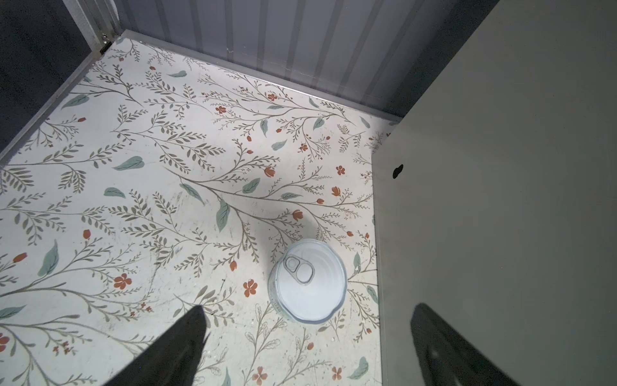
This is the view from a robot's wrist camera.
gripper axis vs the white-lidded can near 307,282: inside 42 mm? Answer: no
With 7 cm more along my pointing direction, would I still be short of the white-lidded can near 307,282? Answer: yes
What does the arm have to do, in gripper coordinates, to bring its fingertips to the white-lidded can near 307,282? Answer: right by 1 mm, then down by 80 mm, then forward by 91 mm
